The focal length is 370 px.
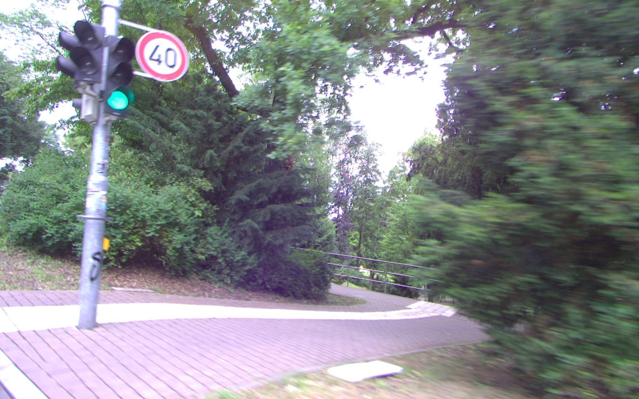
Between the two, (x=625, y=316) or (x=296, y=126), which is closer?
(x=625, y=316)

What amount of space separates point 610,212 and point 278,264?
8969 mm

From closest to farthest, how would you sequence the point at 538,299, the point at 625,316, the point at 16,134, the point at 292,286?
the point at 625,316
the point at 538,299
the point at 292,286
the point at 16,134

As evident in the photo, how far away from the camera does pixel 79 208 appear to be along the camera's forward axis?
7246 millimetres

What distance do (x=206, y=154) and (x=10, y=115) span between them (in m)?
33.7

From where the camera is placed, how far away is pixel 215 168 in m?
10.0

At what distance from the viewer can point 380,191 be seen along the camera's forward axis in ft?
162

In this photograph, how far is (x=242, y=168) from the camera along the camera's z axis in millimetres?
11081

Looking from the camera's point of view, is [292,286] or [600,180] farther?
[292,286]

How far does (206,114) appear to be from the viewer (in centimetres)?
883

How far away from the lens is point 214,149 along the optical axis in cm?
997

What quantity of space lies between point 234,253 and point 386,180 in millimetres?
37085

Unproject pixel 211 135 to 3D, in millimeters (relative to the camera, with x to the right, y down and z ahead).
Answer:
(-2621, -1499, 9138)

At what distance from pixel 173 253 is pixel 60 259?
2.10m

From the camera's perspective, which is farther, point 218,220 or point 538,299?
point 218,220

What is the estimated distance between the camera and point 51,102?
1470 centimetres

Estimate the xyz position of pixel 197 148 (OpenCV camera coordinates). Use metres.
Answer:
(-3.04, -1.22, 9.33)

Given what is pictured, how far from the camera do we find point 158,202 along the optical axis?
7.70 meters

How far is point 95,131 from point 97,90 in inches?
21.4

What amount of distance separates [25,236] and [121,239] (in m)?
2.24

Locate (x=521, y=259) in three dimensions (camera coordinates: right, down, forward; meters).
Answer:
(1.79, 0.51, 3.34)

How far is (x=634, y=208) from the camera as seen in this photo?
261cm

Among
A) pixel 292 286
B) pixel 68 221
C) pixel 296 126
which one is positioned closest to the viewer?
pixel 296 126
